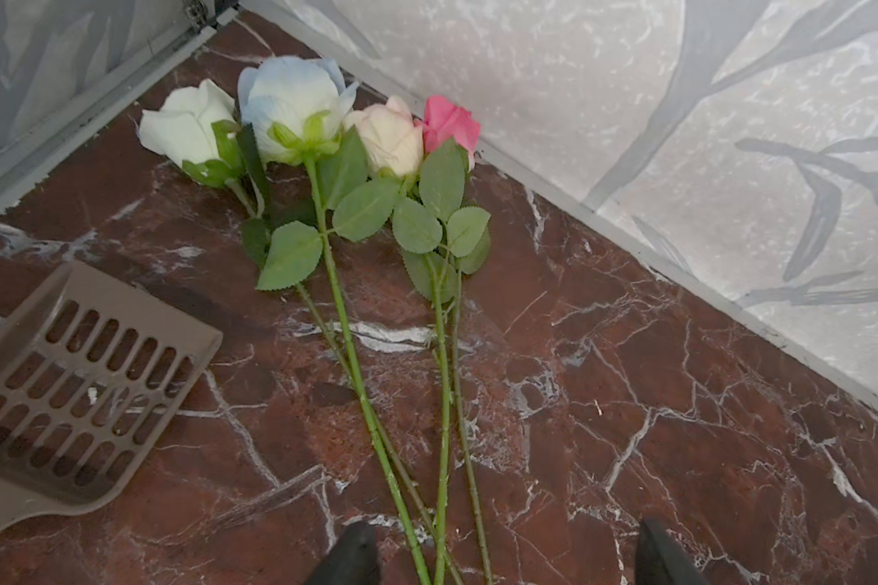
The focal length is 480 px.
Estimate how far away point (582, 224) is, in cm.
46.7
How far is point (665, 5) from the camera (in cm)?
34.4
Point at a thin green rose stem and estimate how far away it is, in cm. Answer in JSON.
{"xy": [357, 381], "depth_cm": 30.7}
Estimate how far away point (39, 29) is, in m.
0.316
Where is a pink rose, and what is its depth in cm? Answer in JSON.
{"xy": [447, 120], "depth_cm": 38.4}
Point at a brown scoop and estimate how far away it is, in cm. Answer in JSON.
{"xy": [38, 429], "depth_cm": 24.1}
